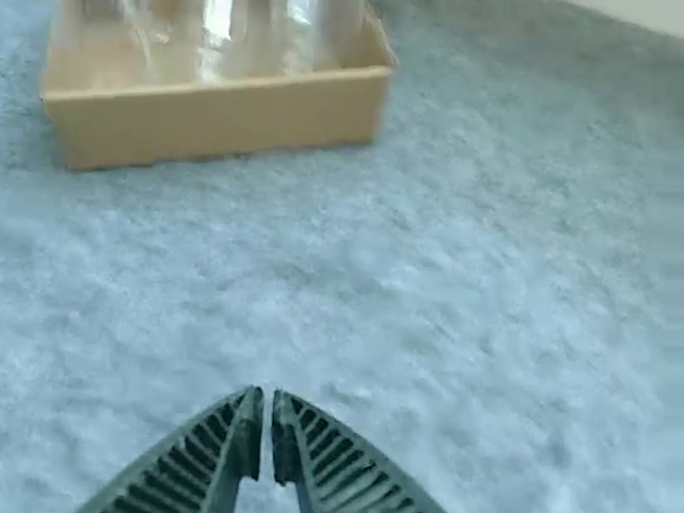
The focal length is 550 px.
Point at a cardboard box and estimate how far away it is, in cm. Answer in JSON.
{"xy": [218, 117], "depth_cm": 25.1}
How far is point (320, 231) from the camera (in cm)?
24.5
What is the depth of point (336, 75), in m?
0.246
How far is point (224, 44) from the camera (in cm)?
30.2
